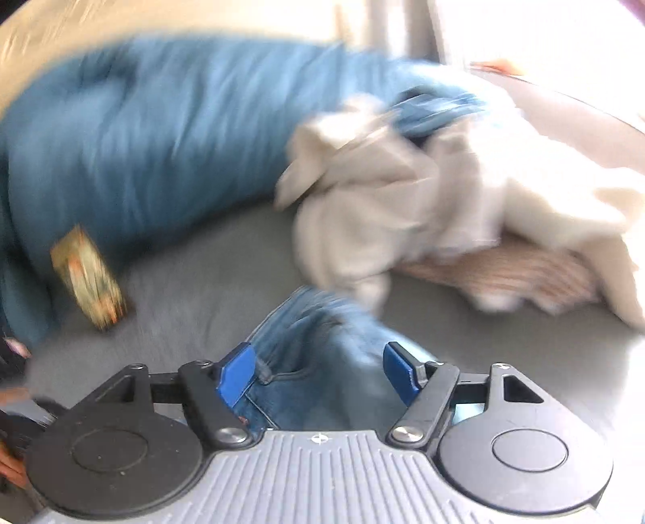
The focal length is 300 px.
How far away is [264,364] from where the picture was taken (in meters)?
0.282

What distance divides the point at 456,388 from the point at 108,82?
2.434ft

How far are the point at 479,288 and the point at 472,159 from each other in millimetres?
153

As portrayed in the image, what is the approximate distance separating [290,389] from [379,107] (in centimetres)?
48.7

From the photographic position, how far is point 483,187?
288 mm

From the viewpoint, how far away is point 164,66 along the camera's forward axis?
437mm

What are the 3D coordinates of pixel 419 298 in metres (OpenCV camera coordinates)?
(0.115, 0.026, 0.339)

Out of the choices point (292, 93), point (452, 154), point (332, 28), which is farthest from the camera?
point (332, 28)

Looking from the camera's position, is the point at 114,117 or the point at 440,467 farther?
the point at 114,117

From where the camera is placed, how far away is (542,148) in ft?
1.039

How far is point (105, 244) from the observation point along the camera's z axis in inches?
15.41

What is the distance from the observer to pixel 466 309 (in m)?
0.315

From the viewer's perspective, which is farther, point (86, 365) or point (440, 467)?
point (86, 365)

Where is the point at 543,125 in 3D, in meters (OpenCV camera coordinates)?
(1.067, -0.726, 1.009)

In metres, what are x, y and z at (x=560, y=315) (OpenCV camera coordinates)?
(0.295, 0.048, 0.281)

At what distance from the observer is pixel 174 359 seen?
31.9 centimetres

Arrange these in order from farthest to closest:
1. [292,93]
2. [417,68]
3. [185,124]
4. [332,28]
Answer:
[332,28] > [417,68] > [292,93] > [185,124]

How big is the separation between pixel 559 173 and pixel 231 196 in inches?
19.29

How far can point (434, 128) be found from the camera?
34.6cm

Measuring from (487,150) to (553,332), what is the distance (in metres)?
0.235

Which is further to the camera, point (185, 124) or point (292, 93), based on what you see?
point (292, 93)

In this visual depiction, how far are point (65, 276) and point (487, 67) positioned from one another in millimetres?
1838

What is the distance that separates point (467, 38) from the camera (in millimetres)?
1028
